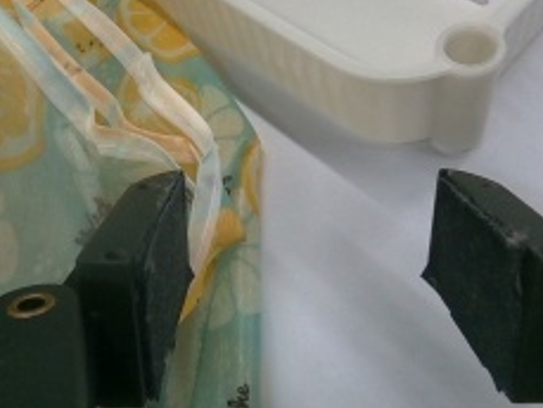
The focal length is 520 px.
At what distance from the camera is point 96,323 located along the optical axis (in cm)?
7.1

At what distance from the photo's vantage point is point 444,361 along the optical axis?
5.14 inches

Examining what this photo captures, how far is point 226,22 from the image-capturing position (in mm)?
171

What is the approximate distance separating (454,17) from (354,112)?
2.35 inches

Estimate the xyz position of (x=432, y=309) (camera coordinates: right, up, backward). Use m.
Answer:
(0.043, -0.028, -0.137)

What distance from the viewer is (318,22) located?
0.630ft

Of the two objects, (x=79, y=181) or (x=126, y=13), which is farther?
(x=126, y=13)

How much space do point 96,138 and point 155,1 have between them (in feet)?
0.289

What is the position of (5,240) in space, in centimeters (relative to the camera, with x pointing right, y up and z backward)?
(-5.2, -0.7, -10.3)

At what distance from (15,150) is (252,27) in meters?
0.078

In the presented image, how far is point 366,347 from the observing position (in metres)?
0.137

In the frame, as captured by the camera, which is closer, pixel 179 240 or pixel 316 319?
pixel 179 240

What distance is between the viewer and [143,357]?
0.074 m

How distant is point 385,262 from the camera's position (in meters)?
0.147

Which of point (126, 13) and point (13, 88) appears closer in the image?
point (13, 88)

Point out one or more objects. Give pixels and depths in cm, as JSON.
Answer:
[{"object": "white tray", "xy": [444, 41], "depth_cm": 12.9}]

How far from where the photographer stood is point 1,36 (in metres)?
0.133
